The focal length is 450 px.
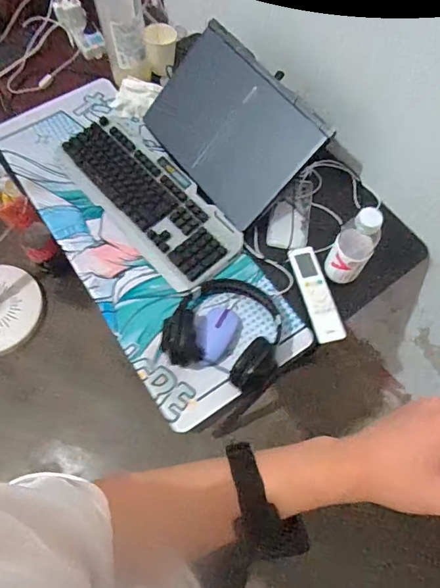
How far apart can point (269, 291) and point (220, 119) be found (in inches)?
14.35

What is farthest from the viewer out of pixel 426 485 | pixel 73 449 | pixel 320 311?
pixel 73 449

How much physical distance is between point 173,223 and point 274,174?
0.218 m

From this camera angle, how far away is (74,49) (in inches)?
49.95

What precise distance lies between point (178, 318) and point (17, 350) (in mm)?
1051

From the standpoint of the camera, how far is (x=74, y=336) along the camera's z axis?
5.388 feet

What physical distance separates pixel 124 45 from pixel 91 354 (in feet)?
3.447

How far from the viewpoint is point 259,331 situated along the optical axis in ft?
2.734

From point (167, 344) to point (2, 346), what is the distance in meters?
1.069

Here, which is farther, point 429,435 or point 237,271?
point 237,271

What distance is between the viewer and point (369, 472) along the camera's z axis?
14.27 inches

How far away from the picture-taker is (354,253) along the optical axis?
80.0 centimetres

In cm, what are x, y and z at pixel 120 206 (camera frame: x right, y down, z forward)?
(-20.3, -17.9, 92.4)

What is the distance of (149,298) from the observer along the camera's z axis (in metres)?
0.862

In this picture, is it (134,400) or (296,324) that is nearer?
(296,324)

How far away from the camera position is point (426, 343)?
3.700ft

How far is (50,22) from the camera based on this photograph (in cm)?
125.5

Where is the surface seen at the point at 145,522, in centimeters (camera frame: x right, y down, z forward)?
(-5.7, 17.4, 34.5)

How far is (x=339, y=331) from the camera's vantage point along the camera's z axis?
835 millimetres

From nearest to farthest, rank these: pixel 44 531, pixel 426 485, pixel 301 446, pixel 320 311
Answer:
pixel 44 531 → pixel 426 485 → pixel 301 446 → pixel 320 311

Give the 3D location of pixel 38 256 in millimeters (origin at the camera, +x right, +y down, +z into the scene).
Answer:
(-636, -130, 1588)

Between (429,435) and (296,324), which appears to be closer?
(429,435)

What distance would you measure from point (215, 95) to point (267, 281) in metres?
0.393
